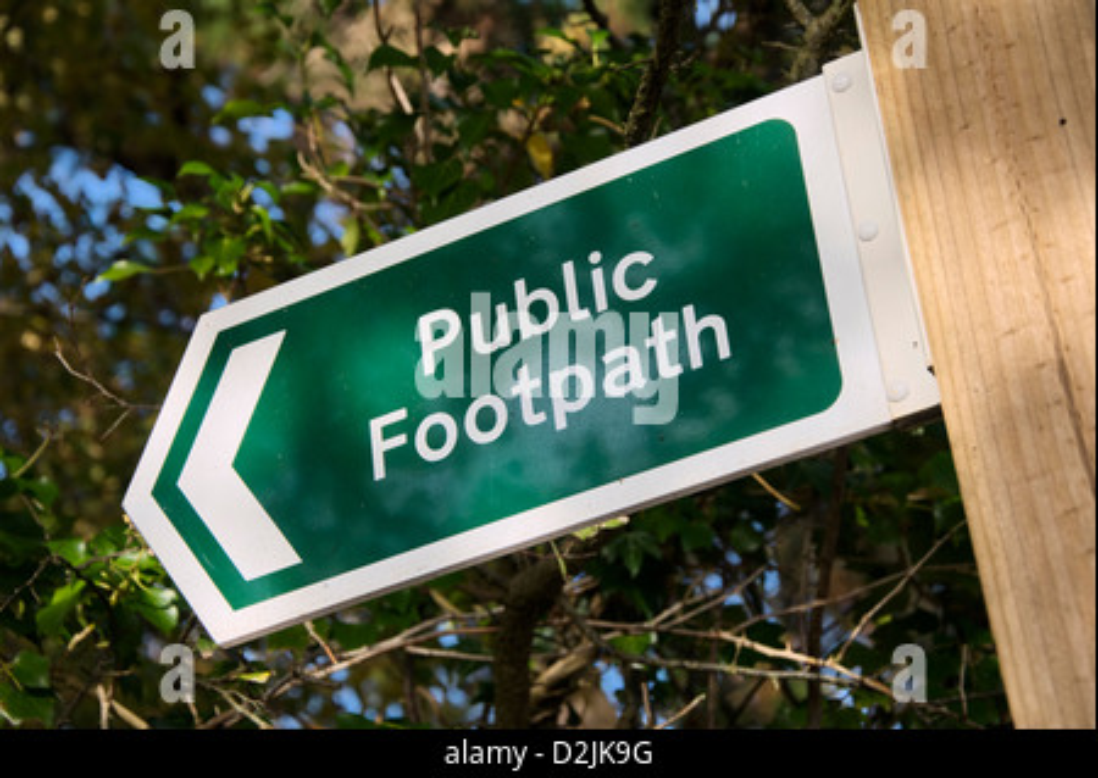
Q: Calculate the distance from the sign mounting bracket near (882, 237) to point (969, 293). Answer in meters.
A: 0.080 m.
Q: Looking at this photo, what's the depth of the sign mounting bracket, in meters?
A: 1.129 m.
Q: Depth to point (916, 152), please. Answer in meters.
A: 1.103 m.
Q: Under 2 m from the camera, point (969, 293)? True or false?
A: True.
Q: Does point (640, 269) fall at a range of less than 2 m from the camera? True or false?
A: True.
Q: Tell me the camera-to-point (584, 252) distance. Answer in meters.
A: 1.230 m.
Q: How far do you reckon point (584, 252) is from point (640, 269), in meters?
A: 0.038 m.
